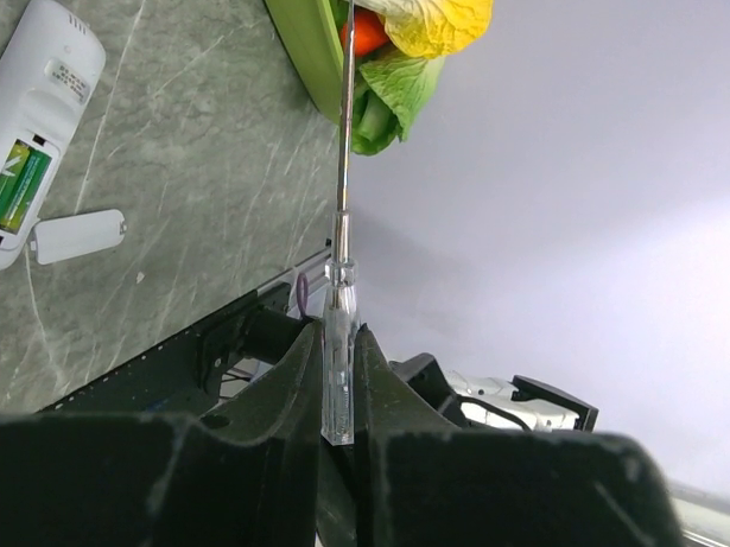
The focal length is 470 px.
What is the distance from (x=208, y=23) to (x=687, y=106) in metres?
0.59

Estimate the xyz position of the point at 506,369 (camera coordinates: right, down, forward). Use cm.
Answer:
(23.8, 16.2, 78.2)

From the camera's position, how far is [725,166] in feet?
1.98

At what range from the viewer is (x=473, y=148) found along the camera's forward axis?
69.8cm

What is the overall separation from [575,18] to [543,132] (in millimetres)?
148

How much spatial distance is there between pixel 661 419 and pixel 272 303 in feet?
2.03

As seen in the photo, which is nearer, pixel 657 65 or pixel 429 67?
pixel 429 67

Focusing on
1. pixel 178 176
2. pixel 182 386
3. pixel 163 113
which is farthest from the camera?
pixel 182 386

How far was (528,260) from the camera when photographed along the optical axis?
718 millimetres

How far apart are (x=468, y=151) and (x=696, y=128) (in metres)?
0.29

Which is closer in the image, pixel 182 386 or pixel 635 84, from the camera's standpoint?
pixel 182 386

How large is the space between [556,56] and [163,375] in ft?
2.07

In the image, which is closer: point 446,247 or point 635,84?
point 635,84

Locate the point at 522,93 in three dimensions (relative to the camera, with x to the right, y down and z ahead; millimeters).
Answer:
(223, -255, 658)

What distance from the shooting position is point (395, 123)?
0.46 m

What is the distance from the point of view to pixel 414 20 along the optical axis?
416 mm

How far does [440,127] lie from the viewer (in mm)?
703

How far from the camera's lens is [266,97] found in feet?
1.55

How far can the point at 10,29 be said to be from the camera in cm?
22.9

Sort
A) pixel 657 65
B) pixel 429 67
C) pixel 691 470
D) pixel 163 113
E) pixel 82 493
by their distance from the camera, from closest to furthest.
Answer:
pixel 82 493
pixel 163 113
pixel 429 67
pixel 657 65
pixel 691 470

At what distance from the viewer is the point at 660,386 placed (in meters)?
0.70

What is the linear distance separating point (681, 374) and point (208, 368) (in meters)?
0.67

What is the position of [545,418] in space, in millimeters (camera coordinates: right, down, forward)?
(182, 146, 467)
